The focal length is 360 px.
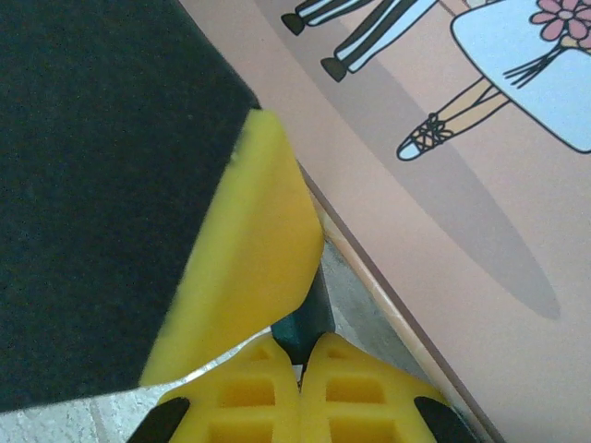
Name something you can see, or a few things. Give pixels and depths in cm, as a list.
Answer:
- padlock (314, 318): 8.8 cm

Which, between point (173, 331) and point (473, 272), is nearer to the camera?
point (173, 331)

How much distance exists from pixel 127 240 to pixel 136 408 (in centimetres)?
15.3

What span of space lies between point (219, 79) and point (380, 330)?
12.6 centimetres

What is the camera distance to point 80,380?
3.6 cm

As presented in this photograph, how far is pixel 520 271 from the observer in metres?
0.06

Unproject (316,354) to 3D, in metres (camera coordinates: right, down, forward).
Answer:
(0.004, 0.029, 0.080)

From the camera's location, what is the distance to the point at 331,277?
151mm

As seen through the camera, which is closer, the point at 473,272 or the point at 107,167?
the point at 107,167

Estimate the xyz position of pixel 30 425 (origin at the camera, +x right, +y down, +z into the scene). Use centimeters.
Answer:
(-12.2, 9.4, 16.5)

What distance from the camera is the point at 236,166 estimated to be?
0.138ft

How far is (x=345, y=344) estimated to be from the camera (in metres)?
0.09

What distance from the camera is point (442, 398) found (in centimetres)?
6.4

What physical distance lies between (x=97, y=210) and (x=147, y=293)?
0.033ft

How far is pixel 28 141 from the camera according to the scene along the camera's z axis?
0.105 ft

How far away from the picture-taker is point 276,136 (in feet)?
0.14

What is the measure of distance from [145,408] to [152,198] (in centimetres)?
15.3

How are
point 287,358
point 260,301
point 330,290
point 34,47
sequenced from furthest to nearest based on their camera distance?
point 330,290 > point 287,358 > point 260,301 > point 34,47
